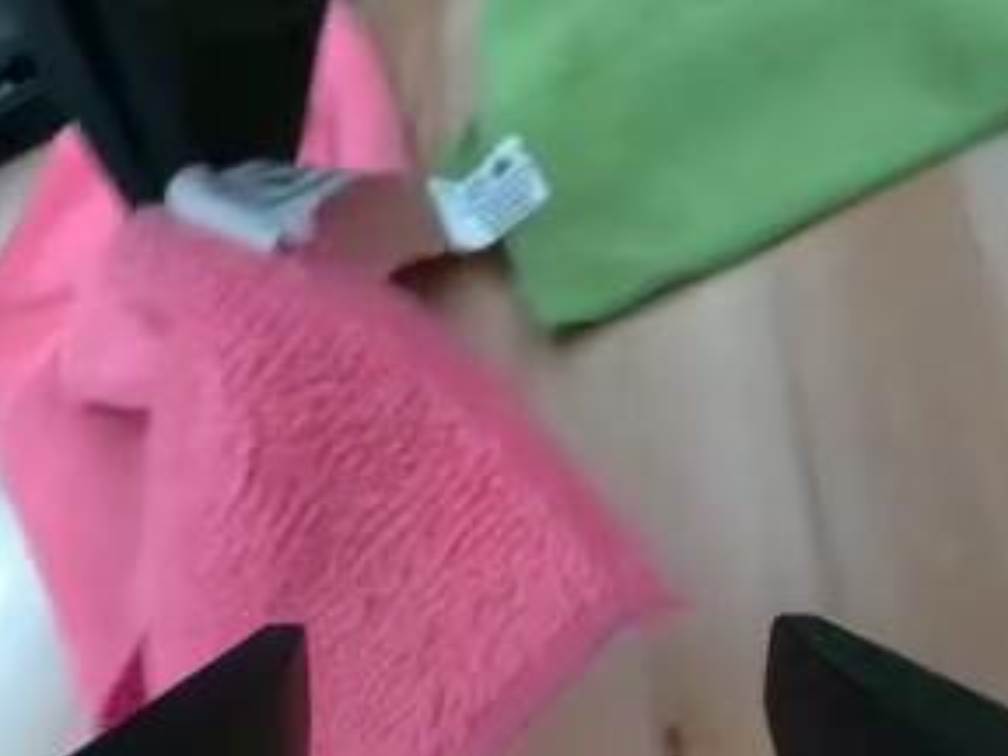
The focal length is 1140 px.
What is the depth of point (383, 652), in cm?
13.7
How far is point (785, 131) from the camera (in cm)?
22.7
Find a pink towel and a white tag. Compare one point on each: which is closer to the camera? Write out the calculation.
Pink towel: pixel (271, 463), depth ~ 13.5 cm
White tag: pixel (481, 204), depth ~ 25.4 cm
Comparison: 13.5 < 25.4
Answer: pink towel
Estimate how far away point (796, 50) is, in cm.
23.6
